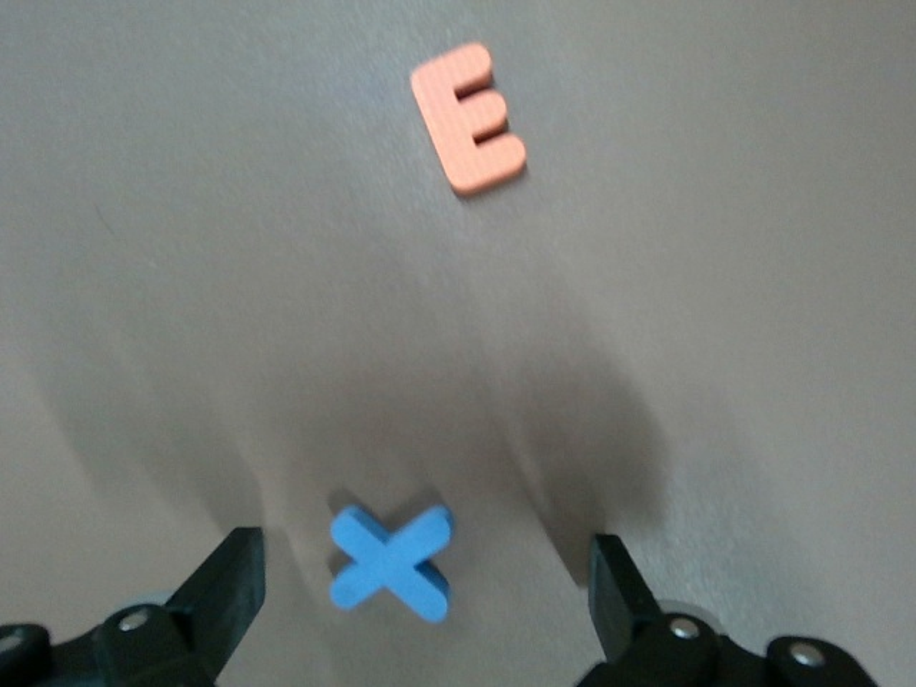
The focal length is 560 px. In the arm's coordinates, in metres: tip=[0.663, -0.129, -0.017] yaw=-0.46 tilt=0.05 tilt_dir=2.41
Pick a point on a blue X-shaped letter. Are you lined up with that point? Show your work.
Blue X-shaped letter: pixel (392, 561)
Where the gripper would land: (427, 559)
Offset right in the image ≈ -0.006 m
Offset up in the image ≈ 0.008 m
Image right, in the arm's axes = (cos(yaw), sin(yaw)) = (cos(-0.46), sin(-0.46)) = (0.896, -0.444)
Image up, in the arm's axes = (-sin(yaw), cos(yaw)) = (0.444, 0.896)
Move = offset right * image right + offset up * image up = -0.006 * (0.896, -0.444) + 0.008 * (0.444, 0.896) = (-0.002, 0.010) m
Target = tip + move = (0.663, -0.129) + (-0.002, 0.010) = (0.661, -0.119) m
Length of the move = sqrt((-0.002)^2 + 0.010^2) = 0.010 m
Lined up (within 0.02 m)? 0.010 < 0.02, so yes
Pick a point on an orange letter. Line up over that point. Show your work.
Orange letter: pixel (460, 72)
Where the gripper would land: (427, 559)
Offset right in the image ≈ 0.013 m
Offset up in the image ≈ 0.131 m
Image right, in the arm's axes = (cos(yaw), sin(yaw)) = (cos(-0.46), sin(-0.46)) = (0.896, -0.444)
Image up, in the arm's axes = (-sin(yaw), cos(yaw)) = (0.444, 0.896)
Move = offset right * image right + offset up * image up = 0.013 * (0.896, -0.444) + 0.131 * (0.444, 0.896) = (0.070, 0.112) m
Target = tip + move = (0.663, -0.129) + (0.070, 0.112) = (0.733, -0.017) m
Length of the move = sqrt(0.070^2 + 0.112^2) = 0.132 m
Lined up before the move (within 0.02 m)? 0.132 >= 0.02, so no
